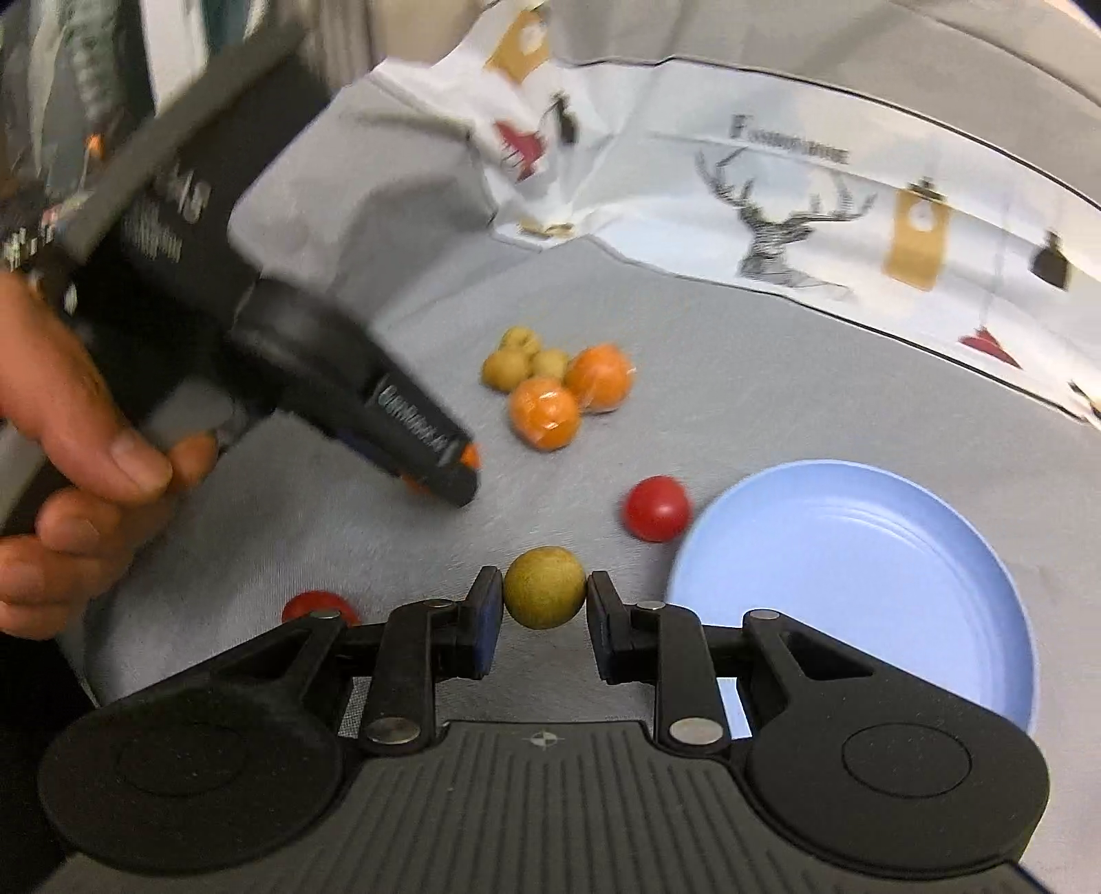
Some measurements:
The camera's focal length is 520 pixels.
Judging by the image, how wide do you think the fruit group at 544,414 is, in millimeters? roughly 42 mm
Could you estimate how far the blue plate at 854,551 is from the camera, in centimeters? roughly 22.7 cm
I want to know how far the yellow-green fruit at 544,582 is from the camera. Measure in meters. roughly 0.138 m
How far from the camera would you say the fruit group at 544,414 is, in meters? roughly 0.274 m
